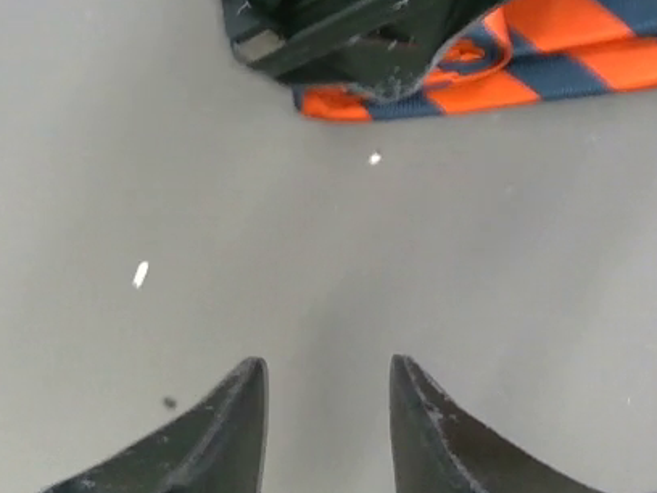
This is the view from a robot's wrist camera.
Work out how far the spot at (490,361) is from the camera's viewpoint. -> 21.6 cm.
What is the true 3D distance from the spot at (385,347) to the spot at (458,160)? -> 7.1 cm.
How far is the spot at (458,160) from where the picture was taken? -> 22.5 cm.
